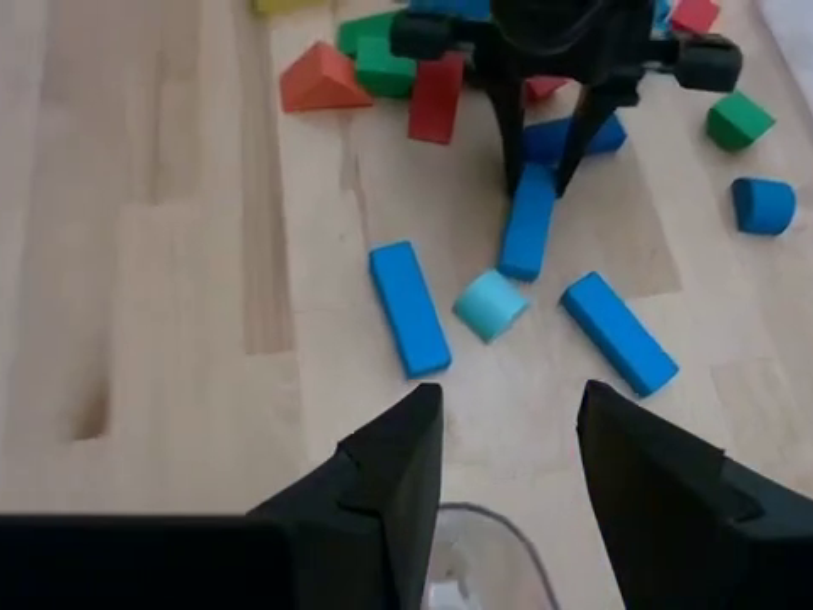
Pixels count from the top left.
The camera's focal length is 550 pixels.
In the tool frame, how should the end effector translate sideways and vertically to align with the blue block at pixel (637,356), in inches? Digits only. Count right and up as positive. +3.3, -3.1
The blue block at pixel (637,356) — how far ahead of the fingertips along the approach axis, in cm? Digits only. 18.3
